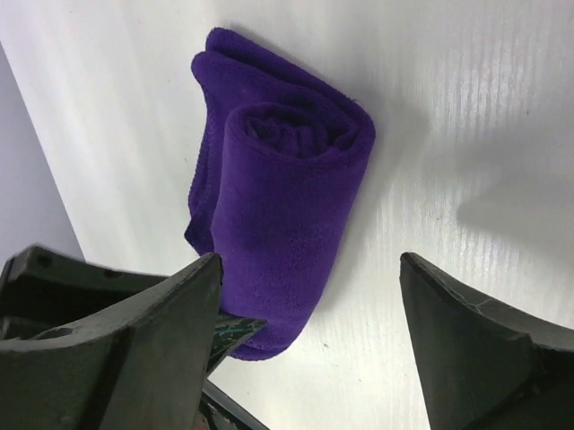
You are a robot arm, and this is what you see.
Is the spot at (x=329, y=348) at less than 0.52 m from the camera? yep
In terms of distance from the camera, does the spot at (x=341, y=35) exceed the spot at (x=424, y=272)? yep
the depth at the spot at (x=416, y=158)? 0.158 m
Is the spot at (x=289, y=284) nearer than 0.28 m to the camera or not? yep
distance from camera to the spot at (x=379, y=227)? 0.185 m
